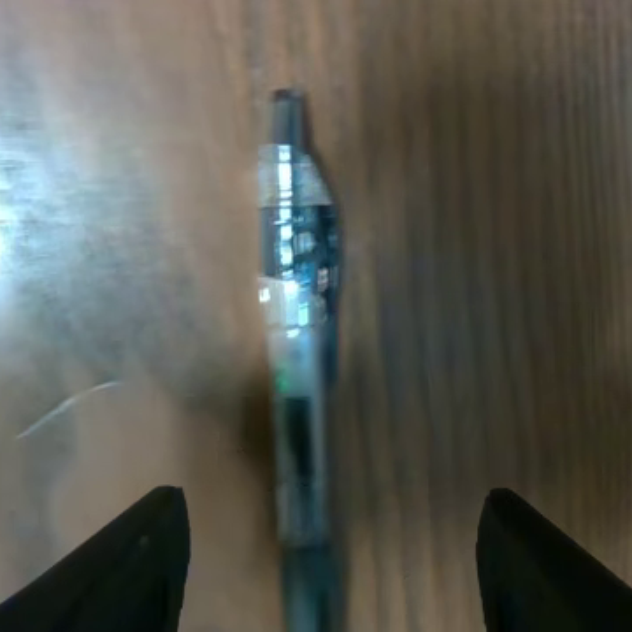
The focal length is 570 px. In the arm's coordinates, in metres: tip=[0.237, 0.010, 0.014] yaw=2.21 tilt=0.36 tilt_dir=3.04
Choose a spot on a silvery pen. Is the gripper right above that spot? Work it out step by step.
Silvery pen: pixel (295, 334)
Where the gripper would land: (298, 462)
Error right in the picture: about -0.001 m
Error up in the picture: about 0.027 m
Picture right, in the arm's axes = (cos(yaw), sin(yaw)) = (cos(2.21), sin(2.21)) = (-0.597, 0.803)
Picture up, in the arm's axes = (-sin(yaw), cos(yaw)) = (-0.803, -0.597)
Move = error right * picture right + error up * picture up = -0.001 * (-0.597, 0.803) + 0.027 * (-0.803, -0.597) = (-0.021, -0.017) m
New position = tip + move = (0.237, 0.010) + (-0.021, -0.017) = (0.216, -0.007) m
Length of the move = sqrt((-0.021)^2 + (-0.017)^2) = 0.027 m
Lined up (within 0.02 m)? 0.027 >= 0.02, so no
